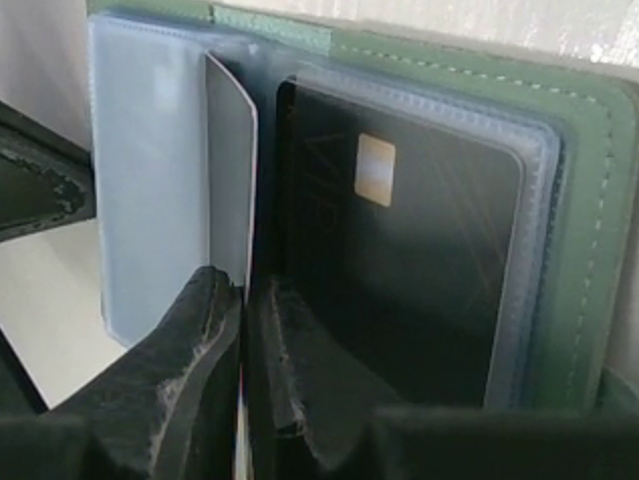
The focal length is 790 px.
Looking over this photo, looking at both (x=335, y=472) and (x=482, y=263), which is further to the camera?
(x=482, y=263)

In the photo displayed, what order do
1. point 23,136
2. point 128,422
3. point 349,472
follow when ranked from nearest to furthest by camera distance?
point 349,472
point 128,422
point 23,136

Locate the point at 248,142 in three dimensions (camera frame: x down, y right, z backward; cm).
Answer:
(-2.0, -1.4, -15.7)

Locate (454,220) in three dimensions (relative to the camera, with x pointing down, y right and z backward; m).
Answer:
(-0.003, 0.022, -0.127)

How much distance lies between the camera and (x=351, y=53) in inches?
5.49

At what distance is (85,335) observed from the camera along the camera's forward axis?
0.901 feet

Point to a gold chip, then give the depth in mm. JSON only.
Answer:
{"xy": [375, 170], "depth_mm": 138}

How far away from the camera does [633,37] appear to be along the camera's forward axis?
0.341 feet

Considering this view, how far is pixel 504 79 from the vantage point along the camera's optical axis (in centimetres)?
11.9

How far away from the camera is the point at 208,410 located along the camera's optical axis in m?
0.083

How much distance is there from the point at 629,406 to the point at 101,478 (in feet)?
0.319

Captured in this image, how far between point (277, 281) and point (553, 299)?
0.043 metres

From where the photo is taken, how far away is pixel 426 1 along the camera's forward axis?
127 mm

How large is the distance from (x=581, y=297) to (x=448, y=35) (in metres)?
0.046

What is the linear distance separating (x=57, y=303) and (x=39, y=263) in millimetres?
18

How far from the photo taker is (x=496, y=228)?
12.1 centimetres

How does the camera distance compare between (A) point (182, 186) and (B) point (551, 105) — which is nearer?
(B) point (551, 105)

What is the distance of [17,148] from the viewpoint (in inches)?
8.05
